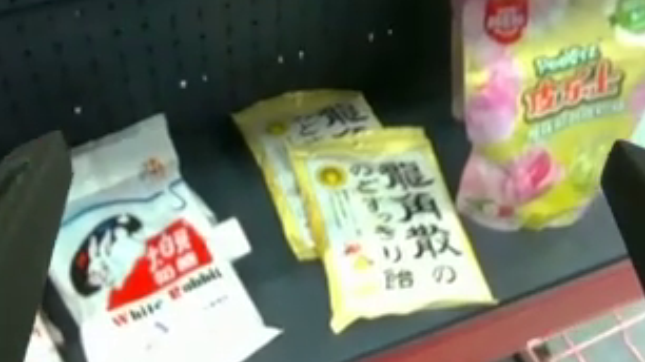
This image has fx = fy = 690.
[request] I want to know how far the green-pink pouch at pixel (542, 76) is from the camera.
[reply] 52.4 centimeters.
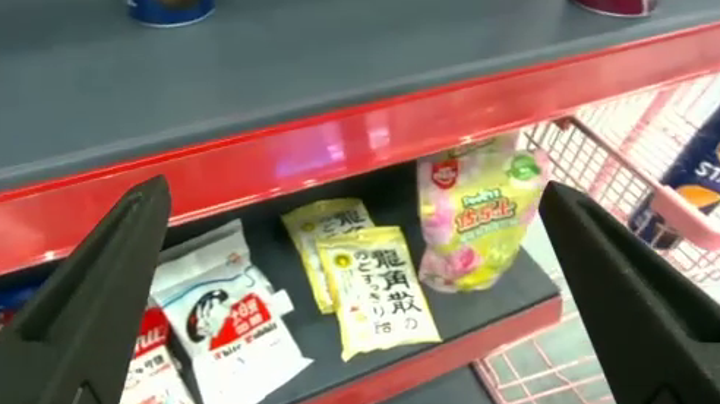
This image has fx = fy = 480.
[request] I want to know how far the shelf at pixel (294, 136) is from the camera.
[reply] 27.4 centimeters.
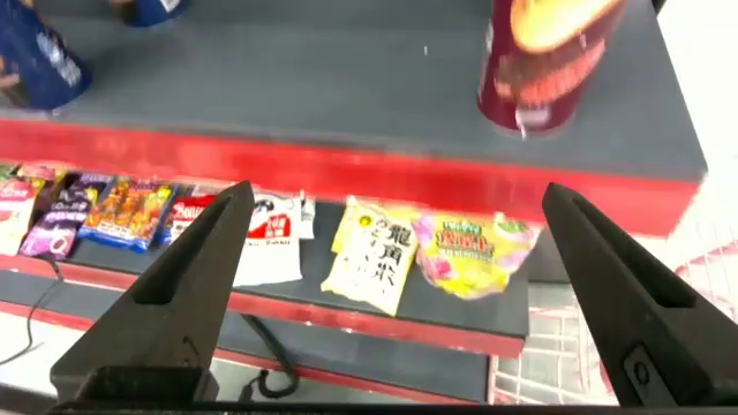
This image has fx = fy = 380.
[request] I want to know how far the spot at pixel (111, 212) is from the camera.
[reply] 73.2 centimeters.
